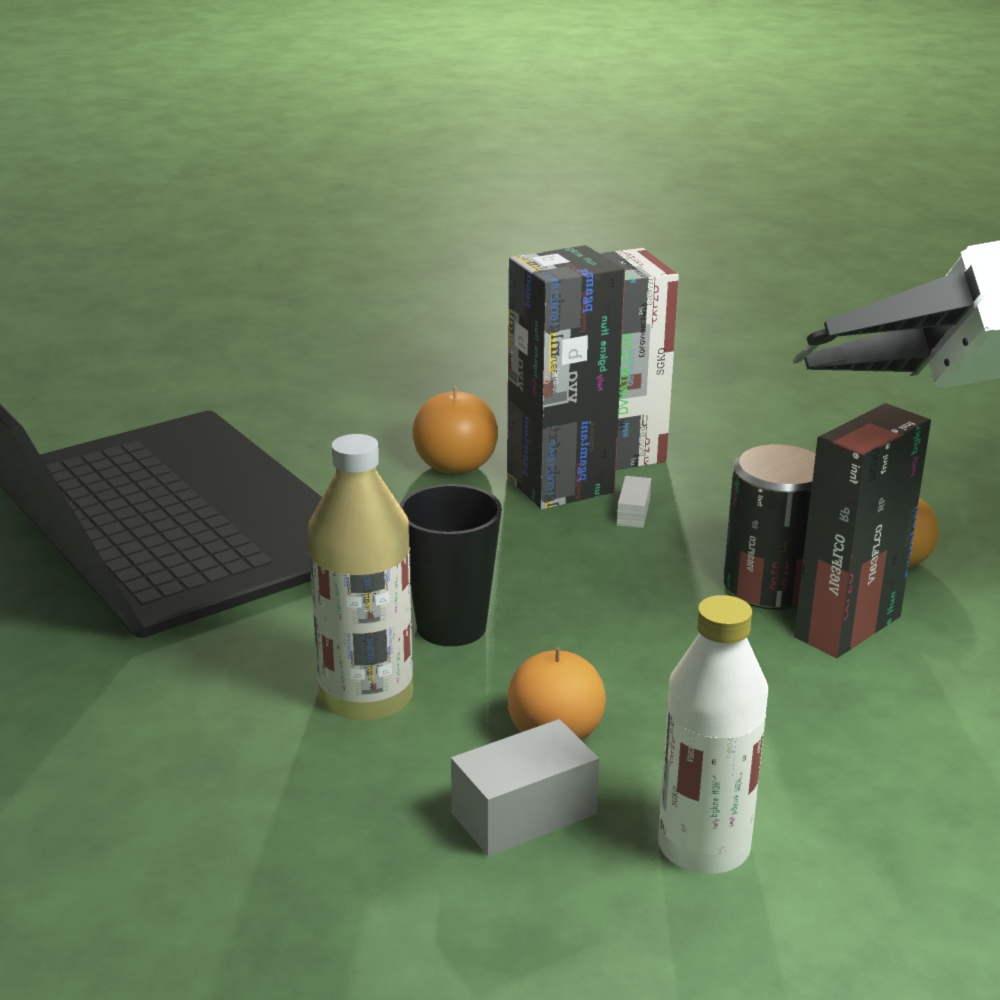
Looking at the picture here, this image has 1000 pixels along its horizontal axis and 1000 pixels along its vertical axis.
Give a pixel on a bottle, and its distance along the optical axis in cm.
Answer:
(713, 743), 87.0 cm

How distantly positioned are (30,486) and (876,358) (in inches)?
24.12

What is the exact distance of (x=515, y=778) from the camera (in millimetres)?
925

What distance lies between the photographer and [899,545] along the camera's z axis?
1.123 meters

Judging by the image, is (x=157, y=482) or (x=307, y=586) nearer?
(x=307, y=586)

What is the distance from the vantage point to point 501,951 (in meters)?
0.860

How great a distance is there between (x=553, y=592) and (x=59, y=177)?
130.3cm

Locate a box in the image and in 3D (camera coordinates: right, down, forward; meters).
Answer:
[564, 374], at (0.054, -0.104, 1.263)

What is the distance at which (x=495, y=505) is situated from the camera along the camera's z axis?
111.3cm

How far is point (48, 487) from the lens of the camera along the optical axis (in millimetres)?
1039

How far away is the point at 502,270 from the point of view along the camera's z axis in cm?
184.6

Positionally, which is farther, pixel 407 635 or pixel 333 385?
pixel 333 385

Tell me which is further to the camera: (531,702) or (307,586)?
(307,586)

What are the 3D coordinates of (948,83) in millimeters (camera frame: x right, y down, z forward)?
(801, -744, 2714)

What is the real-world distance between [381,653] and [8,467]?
0.362 m

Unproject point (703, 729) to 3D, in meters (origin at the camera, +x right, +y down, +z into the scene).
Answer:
(0.116, 0.131, 0.868)

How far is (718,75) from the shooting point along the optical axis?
108.60 inches

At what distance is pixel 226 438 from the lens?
1.408 metres

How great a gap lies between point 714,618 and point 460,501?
12.96 inches
